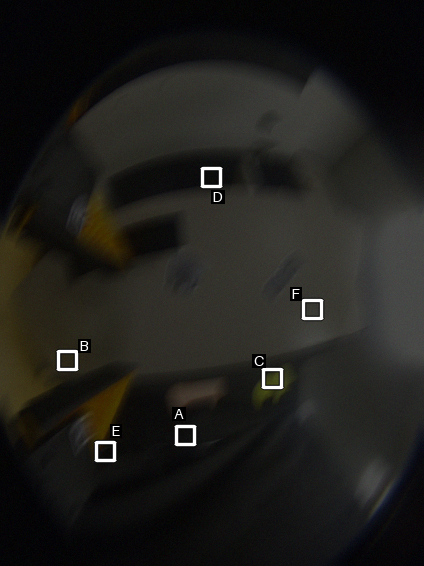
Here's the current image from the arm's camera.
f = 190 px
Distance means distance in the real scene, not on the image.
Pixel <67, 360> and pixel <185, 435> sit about 87.0 cm from each other.
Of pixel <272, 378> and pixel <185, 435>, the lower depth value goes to pixel <185, 435>.
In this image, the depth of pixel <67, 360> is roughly 23.3 cm.
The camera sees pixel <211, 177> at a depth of 47.9 cm.
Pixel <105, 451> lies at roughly 54.4 cm from the camera.
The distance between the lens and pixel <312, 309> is 28.0 cm.
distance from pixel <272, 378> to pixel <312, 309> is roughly 87.6 cm
